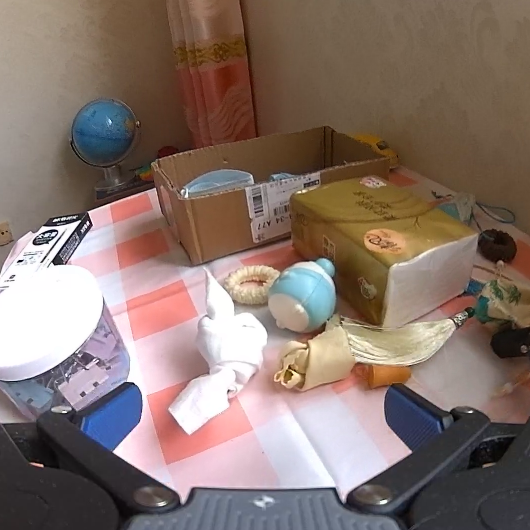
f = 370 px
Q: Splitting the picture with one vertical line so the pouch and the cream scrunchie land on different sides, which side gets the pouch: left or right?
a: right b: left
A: a
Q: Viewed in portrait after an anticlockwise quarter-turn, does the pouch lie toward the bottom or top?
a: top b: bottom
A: a
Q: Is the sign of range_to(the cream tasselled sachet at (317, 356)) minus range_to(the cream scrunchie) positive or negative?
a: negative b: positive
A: a
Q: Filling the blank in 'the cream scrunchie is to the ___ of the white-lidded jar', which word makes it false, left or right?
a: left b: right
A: a
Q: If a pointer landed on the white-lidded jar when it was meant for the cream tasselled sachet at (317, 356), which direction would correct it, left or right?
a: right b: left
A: a
